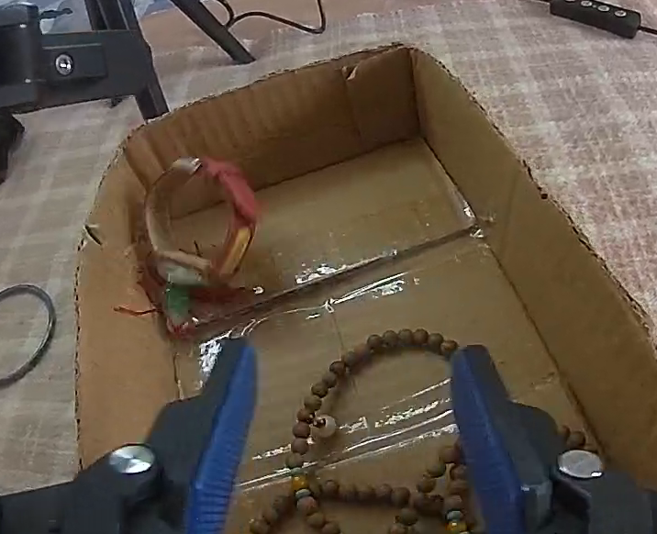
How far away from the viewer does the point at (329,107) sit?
Approx. 0.285 m

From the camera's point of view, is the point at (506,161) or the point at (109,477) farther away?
The point at (506,161)

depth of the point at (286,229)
Approx. 0.284 m

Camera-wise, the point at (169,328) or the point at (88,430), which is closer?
The point at (88,430)

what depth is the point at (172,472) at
Approx. 0.078 m

